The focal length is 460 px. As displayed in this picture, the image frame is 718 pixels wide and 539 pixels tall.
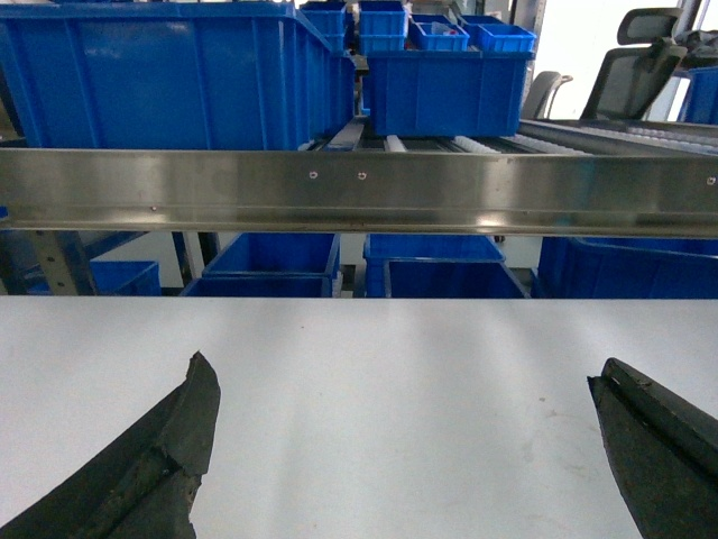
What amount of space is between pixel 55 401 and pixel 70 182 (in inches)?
10.25

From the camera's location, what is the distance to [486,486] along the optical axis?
35.9 centimetres

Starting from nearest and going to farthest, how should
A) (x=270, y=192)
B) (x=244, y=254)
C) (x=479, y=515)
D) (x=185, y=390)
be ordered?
(x=185, y=390)
(x=479, y=515)
(x=270, y=192)
(x=244, y=254)

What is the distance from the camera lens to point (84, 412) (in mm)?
423

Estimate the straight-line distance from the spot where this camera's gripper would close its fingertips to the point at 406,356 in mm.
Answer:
399

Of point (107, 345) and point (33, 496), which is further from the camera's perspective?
point (107, 345)

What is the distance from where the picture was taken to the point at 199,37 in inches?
18.79

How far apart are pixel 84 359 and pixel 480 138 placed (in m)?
0.869

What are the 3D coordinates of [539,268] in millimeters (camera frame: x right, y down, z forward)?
(422, -27, 1129)

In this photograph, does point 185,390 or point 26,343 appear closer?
point 185,390

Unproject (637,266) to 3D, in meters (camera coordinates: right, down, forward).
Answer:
(0.503, -0.024, 0.846)

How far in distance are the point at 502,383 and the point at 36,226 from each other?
594 millimetres

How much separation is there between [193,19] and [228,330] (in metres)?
0.336

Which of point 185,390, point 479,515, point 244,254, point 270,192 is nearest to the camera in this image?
point 185,390

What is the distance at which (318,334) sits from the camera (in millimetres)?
523

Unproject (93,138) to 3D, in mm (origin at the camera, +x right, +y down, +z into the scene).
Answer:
(-320, -164, 523)

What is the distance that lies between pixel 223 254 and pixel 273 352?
2.874ft

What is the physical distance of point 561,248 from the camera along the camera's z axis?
37.92 inches

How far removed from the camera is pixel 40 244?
720 millimetres

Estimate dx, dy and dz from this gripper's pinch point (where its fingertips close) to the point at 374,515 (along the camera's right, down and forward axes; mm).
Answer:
(-5, 154, 237)

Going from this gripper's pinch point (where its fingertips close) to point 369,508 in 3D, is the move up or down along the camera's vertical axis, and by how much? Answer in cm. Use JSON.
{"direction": "down", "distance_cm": 15.1}

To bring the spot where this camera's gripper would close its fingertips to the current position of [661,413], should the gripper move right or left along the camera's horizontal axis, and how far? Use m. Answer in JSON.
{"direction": "right", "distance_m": 0.044}

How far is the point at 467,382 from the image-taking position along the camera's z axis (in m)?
0.461

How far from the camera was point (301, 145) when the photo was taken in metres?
0.618

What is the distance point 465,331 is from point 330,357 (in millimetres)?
162

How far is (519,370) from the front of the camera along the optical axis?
18.82 inches

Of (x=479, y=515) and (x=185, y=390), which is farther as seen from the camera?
(x=479, y=515)
